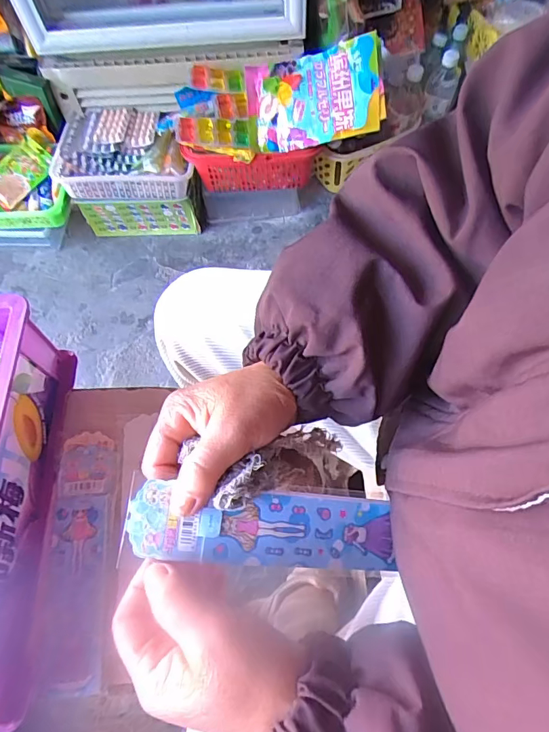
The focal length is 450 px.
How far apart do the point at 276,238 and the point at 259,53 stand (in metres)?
0.347

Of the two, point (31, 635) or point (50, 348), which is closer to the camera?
point (31, 635)

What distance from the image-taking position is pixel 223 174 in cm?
88.9

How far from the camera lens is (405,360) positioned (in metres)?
0.278

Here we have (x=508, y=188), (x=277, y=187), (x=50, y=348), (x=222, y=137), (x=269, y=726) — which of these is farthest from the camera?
(x=277, y=187)

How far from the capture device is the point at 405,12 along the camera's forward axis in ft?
2.968

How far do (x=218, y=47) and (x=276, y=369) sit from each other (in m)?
0.830

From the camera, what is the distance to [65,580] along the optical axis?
13.22 inches

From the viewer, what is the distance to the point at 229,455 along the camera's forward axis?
0.252 meters

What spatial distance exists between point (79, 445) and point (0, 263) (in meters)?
0.789

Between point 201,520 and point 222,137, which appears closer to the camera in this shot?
point 201,520

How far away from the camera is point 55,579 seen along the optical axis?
33.6 centimetres

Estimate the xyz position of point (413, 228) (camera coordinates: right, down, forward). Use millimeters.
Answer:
(88, -87, 283)

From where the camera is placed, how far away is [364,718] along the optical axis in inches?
7.56

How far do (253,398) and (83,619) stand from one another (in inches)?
8.63

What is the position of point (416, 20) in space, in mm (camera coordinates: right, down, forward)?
(289, -703, 907)

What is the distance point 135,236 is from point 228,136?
0.316 metres

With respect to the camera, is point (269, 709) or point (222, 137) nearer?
point (269, 709)

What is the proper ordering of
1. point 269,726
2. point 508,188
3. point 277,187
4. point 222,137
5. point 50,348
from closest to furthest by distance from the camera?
1. point 269,726
2. point 508,188
3. point 50,348
4. point 222,137
5. point 277,187

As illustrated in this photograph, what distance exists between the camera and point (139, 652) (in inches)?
8.84

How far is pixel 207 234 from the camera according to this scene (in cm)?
101.0

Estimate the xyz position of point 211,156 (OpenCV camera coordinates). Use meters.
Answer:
(-0.120, -0.395, 0.842)

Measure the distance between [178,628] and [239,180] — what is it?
33.94 inches
